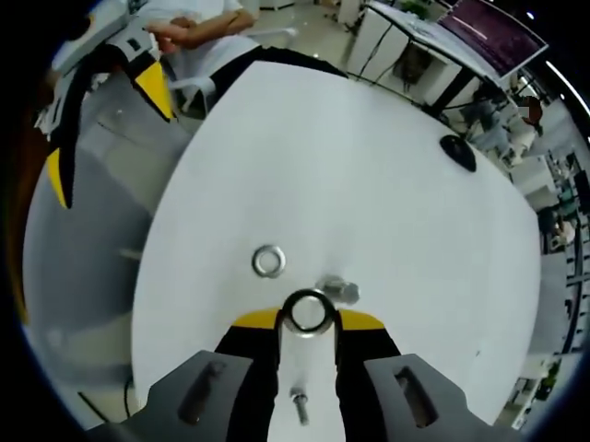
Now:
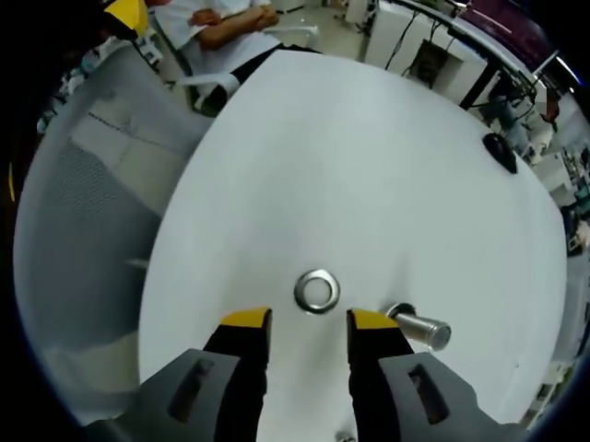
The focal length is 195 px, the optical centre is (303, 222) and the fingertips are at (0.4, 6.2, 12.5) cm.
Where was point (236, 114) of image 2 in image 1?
[218, 123]
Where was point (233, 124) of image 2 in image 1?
[215, 133]
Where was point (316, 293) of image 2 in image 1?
[268, 262]
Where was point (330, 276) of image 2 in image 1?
[281, 251]
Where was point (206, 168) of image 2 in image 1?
[190, 170]
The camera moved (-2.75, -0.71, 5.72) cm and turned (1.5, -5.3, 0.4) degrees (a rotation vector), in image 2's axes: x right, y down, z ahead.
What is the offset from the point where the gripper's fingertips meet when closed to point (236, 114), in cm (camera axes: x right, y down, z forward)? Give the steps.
Same point in image 1: (218, 123)
Lens distortion: too large to triangulate
Depth: about 19.8 cm
Right of the camera: about -8.0 cm
Down from the camera: about -13.0 cm
Offset = (right, down, depth) - fingertips = (-8.0, -13.0, 19.8) - (0.4, 6.2, 12.5) = (-8.4, -19.2, 7.3) cm
If I closed now, would that point be between the fingertips? no
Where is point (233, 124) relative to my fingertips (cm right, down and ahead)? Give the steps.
Same point in image 1: (215, 133)
Lens distortion: too large to triangulate
Depth: about 19.3 cm
Right of the camera: about -8.0 cm
Down from the camera: about -11.3 cm
Offset = (right, down, depth) - fingertips = (-8.0, -11.3, 19.3) - (0.4, 6.2, 12.5) = (-8.4, -17.5, 6.8) cm
If I closed now, would that point be between the fingertips? no
